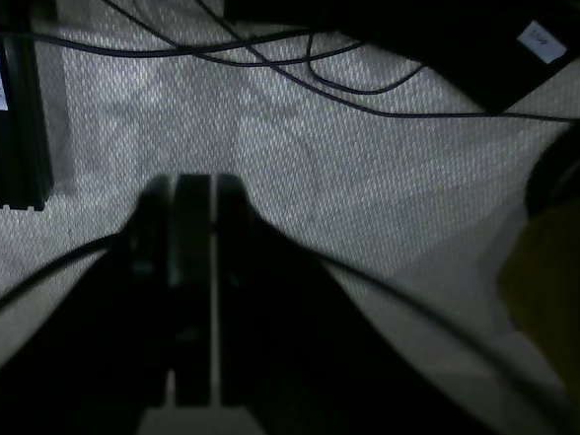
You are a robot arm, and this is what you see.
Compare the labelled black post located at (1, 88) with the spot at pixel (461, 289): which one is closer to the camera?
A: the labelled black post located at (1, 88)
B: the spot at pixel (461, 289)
A
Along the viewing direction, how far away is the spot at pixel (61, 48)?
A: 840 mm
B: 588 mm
B
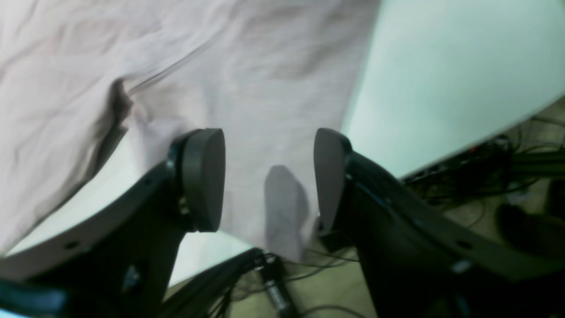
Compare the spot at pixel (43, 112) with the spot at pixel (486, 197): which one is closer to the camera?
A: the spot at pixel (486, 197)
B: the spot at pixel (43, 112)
B
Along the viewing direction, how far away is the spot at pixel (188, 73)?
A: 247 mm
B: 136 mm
A
